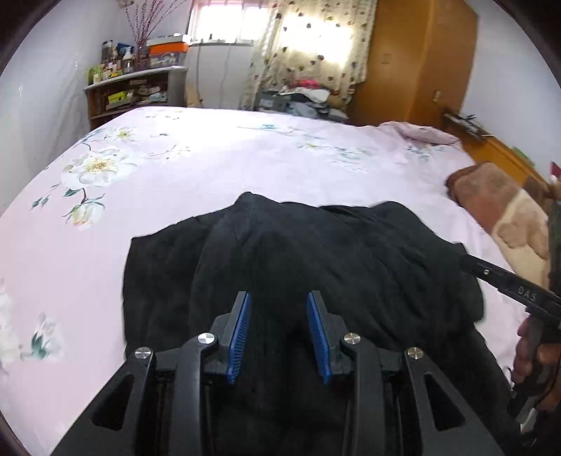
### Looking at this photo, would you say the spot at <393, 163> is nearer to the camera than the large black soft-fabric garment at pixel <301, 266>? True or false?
False.

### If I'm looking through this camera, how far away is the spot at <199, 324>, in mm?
141 millimetres.

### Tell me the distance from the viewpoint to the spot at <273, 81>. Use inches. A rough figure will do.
55 inches.

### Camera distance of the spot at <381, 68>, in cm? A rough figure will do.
109 centimetres.

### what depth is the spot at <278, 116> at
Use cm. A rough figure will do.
88 centimetres.

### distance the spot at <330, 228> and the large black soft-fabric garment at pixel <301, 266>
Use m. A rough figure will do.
0.07 metres.

